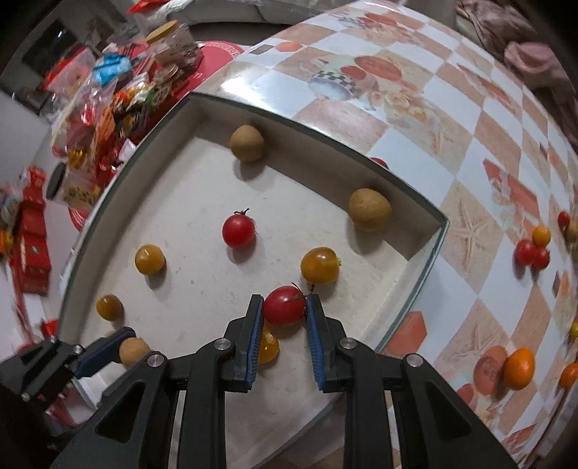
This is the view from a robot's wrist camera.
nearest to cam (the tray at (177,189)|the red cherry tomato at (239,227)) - The red cherry tomato.
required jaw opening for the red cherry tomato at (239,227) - 2.0 centimetres.
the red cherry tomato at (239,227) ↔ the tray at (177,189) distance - 7.6 centimetres.
